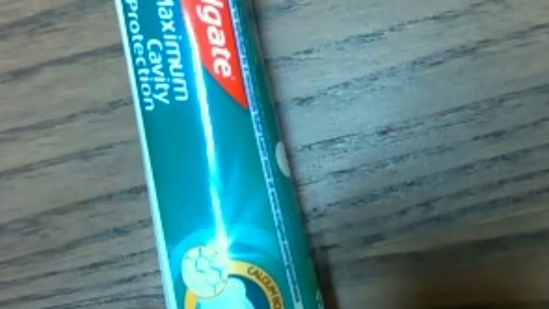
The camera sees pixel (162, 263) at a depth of 9cm.
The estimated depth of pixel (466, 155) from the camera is 10cm.
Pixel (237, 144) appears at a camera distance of 9cm.
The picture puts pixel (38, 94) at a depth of 12cm.
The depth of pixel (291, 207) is 9cm.
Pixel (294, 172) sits 11cm from the camera.
